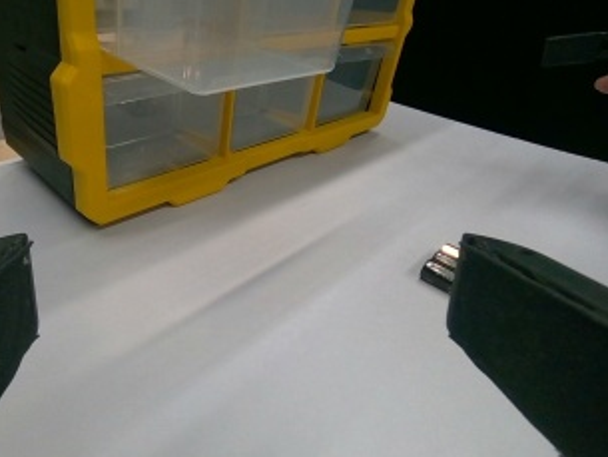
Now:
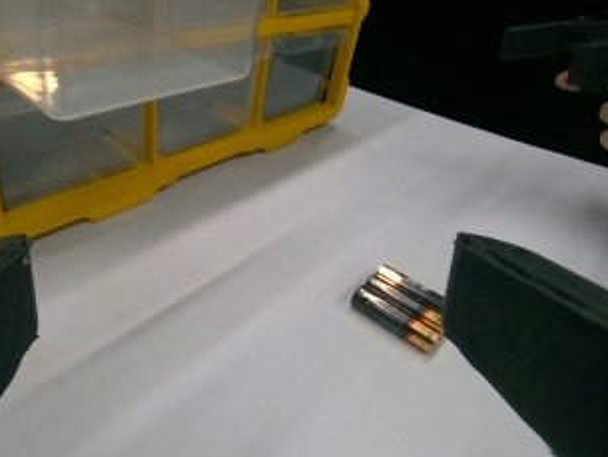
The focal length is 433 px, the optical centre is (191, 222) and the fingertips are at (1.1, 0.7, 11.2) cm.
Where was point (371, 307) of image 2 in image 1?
[442, 277]
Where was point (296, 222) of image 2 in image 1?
[356, 211]
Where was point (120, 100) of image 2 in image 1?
[234, 84]
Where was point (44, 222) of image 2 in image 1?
[136, 203]
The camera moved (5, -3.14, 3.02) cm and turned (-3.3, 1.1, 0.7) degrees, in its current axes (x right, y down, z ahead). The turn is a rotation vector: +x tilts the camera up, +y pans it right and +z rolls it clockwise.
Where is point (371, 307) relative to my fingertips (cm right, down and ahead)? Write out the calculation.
Same point in image 1: (442, 277)
Lens distortion: small
With the camera's turn undone = (442, 277) rotated by (3.3, -1.1, -0.7) degrees = (430, 248)
Parallax in x = 430 - 371 = 59 px
Pixels from centre = 430 - 191 = 239 px
Depth = (focal length * move right - pixels from centre * move ahead) / parallax = (433 * 5 - 239 * 3.02) / 59 = (2165 - 721.78) / 59 = 1443.22 / 59 = 24.5 cm
Right of the camera = (x - centre x) * depth / focal length = (371 - 191) * 24.5 / 433 = 10.2 cm
Down from the camera = (y - centre y) * depth / focal length = (307 - 222) * 24.5 / 433 = 4.8 cm
Offset = (right, down, depth) - fingertips = (10.2, 4.8, 24.5) - (1.1, 0.7, 11.2) = (9.1, 4.1, 13.3) cm
Between the fingers? no
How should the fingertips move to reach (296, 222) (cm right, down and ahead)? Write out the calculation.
Same point in image 1: (356, 211)
Lens distortion: small
With the camera's turn undone = (356, 211) rotated by (3.3, -1.1, -0.7) degrees = (347, 184)
Parallax in x = 347 - 296 = 51 px
Pixels from centre = 347 - 191 = 156 px
Depth = (focal length * move right - pixels from centre * move ahead) / parallax = (433 * 5 - 156 * 3.02) / 51 = (2165 - 471.12) / 51 = 1693.88 / 51 = 33.2 cm
Right of the camera = (x - centre x) * depth / focal length = (296 - 191) * 33.2 / 433 = 8.1 cm
Down from the camera = (y - centre y) * depth / focal length = (222 - 222) * 33.2 / 433 = 0.0 cm
Offset = (right, down, depth) - fingertips = (8.1, 0.0, 33.2) - (1.1, 0.7, 11.2) = (7.0, -0.7, 22.0) cm
Between the fingers? no
